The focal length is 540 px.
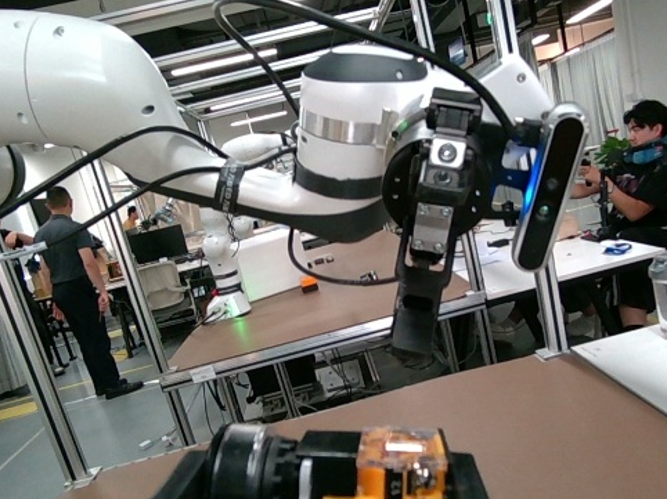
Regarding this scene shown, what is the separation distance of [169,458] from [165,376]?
0.652 m

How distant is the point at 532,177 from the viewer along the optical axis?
0.323 meters

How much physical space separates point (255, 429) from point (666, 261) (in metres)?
1.242

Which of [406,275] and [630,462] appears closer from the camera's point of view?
[406,275]

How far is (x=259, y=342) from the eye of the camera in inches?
77.36

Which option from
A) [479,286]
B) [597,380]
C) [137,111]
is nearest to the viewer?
[137,111]

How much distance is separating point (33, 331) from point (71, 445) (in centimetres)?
24.8

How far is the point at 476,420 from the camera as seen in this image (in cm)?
102.9

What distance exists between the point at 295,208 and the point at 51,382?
95.7 centimetres

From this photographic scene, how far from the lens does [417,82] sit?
0.347 meters

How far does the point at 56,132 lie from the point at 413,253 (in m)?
0.270

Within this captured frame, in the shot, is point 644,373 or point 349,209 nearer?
point 349,209

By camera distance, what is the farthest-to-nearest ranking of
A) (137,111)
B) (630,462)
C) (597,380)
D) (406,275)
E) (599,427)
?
(597,380)
(599,427)
(630,462)
(137,111)
(406,275)

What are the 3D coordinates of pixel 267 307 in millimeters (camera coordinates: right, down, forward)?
(-300, 271, 2490)

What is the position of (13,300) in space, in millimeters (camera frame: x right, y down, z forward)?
(-639, 104, 1102)

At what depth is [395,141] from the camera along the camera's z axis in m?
0.345

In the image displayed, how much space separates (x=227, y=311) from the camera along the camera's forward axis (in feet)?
8.007

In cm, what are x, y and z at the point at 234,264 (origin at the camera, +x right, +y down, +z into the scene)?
(-45.2, 7.3, 250.3)

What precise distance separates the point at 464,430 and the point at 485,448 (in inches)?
3.18

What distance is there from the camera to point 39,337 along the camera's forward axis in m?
1.131

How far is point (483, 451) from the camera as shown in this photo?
0.919 metres

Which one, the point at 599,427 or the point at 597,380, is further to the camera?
the point at 597,380

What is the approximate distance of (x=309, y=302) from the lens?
2405 mm
